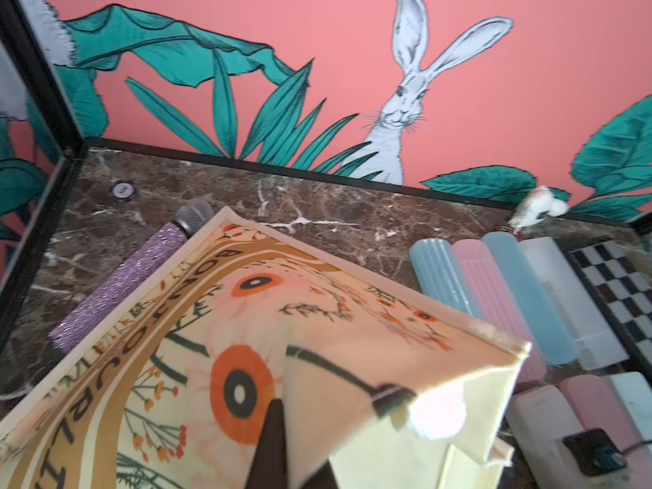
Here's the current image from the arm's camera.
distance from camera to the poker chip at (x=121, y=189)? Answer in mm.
447 millimeters from the camera.
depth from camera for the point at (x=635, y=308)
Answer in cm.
Estimated at 61 centimeters.
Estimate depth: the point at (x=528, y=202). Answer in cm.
Around 63 centimeters.
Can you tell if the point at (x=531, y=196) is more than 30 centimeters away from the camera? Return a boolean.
True
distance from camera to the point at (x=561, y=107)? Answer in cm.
54 centimeters from the camera.
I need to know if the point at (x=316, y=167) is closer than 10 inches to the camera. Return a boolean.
False
